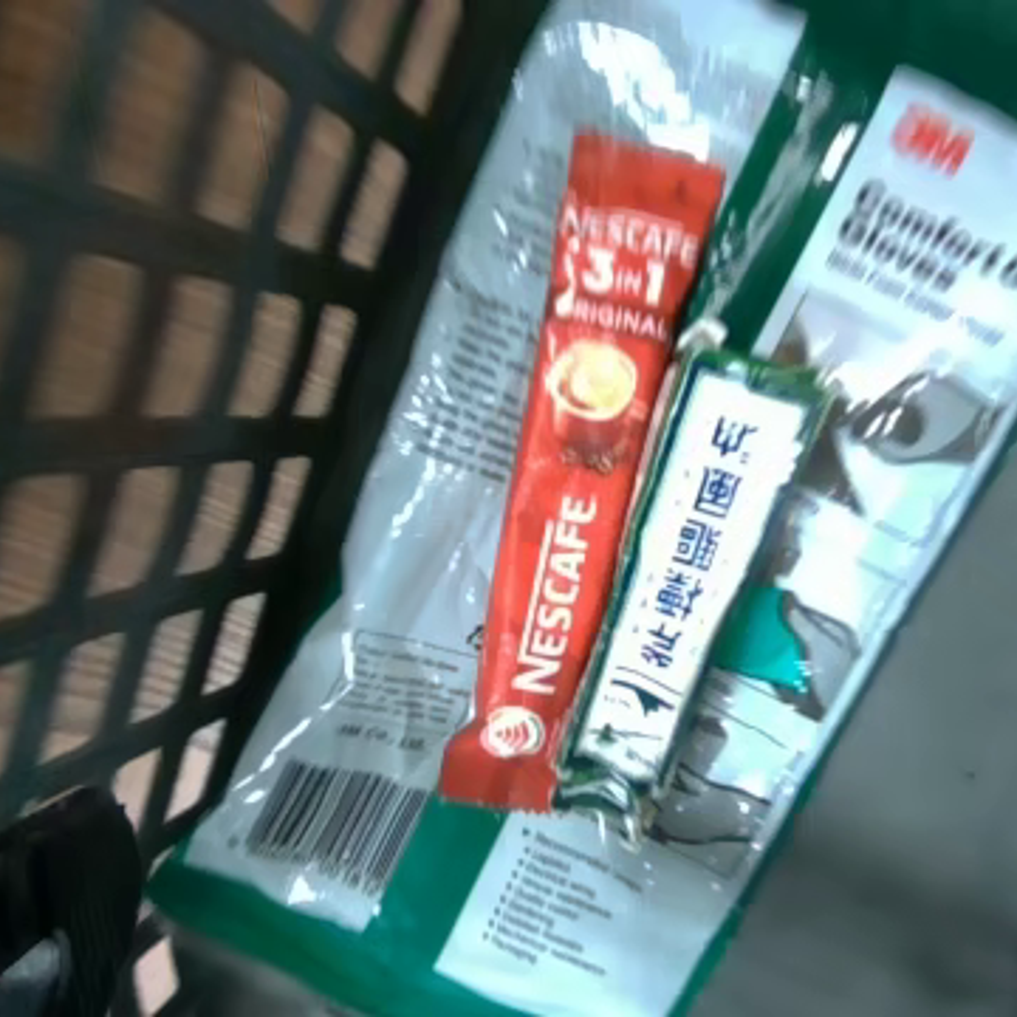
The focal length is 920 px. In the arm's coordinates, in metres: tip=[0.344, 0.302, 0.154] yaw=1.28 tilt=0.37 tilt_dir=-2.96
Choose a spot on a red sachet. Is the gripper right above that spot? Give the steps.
Red sachet: pixel (642, 199)
Spot straight below the gripper: (688, 618)
Offset right in the image ≈ -0.013 m
Offset up in the image ≈ 0.087 m
Image right, in the arm's axes = (cos(yaw), sin(yaw)) = (cos(1.28), sin(1.28)) = (0.287, 0.958)
Image up, in the arm's axes = (-sin(yaw), cos(yaw)) = (-0.958, 0.287)
Move = offset right · image right + offset up · image up = -0.013 · (0.287, 0.958) + 0.087 · (-0.958, 0.287) = (-0.087, 0.013) m
Target = tip + move = (0.344, 0.302) + (-0.087, 0.013) = (0.257, 0.315) m
Distance to move = √((-0.087)² + 0.013²) = 0.088 m
Lined up (within 0.02 m)? 0.088 ≥ 0.02, so no
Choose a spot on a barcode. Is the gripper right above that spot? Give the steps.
Barcode: pixel (340, 817)
Spot straight below the gripper: (688, 618)
Offset right in the image ≈ -0.087 m
Offset up in the image ≈ -0.059 m
Image right, in the arm's axes = (cos(yaw), sin(yaw)) = (cos(1.28), sin(1.28)) = (0.287, 0.958)
Image up, in the arm's axes = (-sin(yaw), cos(yaw)) = (-0.958, 0.287)
Move = offset right · image right + offset up · image up = -0.087 · (0.287, 0.958) + (-0.059) · (-0.958, 0.287) = (0.032, -0.100) m
Target = tip + move = (0.344, 0.302) + (0.032, -0.100) = (0.376, 0.202) m
Distance to move = √(0.032² + (-0.100)²) = 0.105 m
Lined up (within 0.02 m)? 0.105 ≥ 0.02, so no
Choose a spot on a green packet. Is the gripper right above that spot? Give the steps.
Green packet: pixel (961, 139)
Spot straight below the gripper: (688, 618)
Offset right in the image ≈ 0.052 m
Offset up in the image ≈ 0.099 m
Image right, in the arm's axes = (cos(yaw), sin(yaw)) = (cos(1.28), sin(1.28)) = (0.287, 0.958)
Image up, in the arm's axes = (-sin(yaw), cos(yaw)) = (-0.958, 0.287)
Move = offset right · image right + offset up · image up = 0.052 · (0.287, 0.958) + 0.099 · (-0.958, 0.287) = (-0.080, 0.078) m
Target = tip + move = (0.344, 0.302) + (-0.080, 0.078) = (0.264, 0.380) m
Distance to move = √((-0.080)² + 0.078²) = 0.112 m
Lined up (within 0.02 m)? 0.112 ≥ 0.02, so no
